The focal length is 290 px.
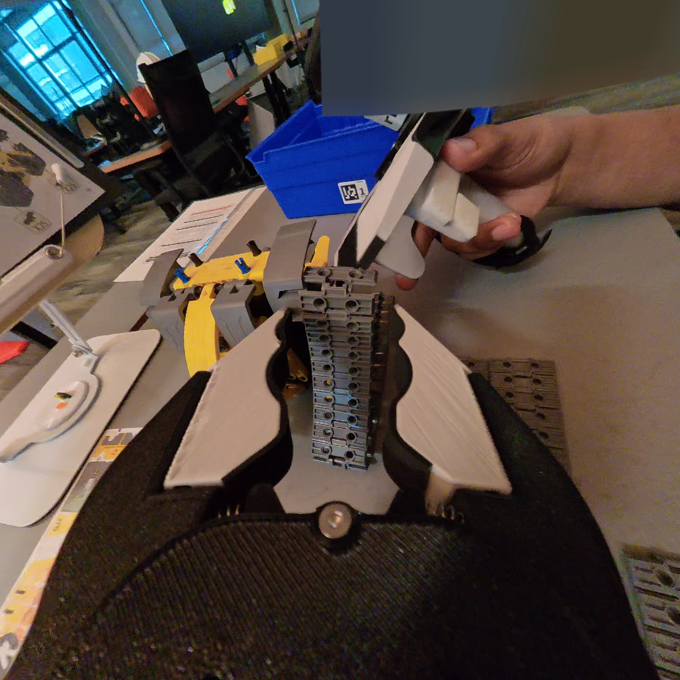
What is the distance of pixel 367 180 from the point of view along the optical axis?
1.195 ft

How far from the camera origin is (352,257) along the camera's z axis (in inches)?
6.24

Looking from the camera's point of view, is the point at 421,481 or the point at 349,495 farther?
the point at 349,495

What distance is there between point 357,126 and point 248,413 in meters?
0.564

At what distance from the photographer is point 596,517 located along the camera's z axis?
0.475 feet

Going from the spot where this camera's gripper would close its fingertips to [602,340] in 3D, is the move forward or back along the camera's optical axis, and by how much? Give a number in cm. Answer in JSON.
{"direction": "forward", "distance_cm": 4.4}

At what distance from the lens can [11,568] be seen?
0.763 ft

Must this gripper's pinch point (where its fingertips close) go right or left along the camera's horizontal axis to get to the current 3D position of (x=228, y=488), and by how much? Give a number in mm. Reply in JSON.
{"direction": "left", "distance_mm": 24}

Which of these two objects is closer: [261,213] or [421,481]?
[421,481]

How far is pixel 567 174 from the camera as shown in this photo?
209 mm

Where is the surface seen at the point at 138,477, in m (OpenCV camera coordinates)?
(-0.044, 0.030, 0.063)

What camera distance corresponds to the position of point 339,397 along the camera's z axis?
16.4cm

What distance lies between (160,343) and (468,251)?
368 millimetres

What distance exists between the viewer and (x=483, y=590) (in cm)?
4.4

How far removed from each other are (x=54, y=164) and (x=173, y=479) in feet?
1.189

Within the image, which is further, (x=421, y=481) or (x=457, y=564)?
(x=421, y=481)

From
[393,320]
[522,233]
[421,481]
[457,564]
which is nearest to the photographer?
[457,564]

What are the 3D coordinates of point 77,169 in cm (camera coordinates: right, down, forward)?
(-26.2, -17.1, 28.5)

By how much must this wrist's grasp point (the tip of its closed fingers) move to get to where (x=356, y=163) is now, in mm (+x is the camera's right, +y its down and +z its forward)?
(21, -201, 196)

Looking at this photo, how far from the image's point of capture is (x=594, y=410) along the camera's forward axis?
0.569ft

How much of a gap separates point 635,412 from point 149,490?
237 mm

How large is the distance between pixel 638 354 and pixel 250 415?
9.52 inches

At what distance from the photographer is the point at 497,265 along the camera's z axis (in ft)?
0.826

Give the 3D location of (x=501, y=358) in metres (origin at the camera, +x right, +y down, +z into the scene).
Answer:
(0.116, 0.014, 0.204)

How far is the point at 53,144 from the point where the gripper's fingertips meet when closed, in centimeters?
34.8

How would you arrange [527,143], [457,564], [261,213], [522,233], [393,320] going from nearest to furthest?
[457,564] → [393,320] → [527,143] → [522,233] → [261,213]

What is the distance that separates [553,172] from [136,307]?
53.4 cm
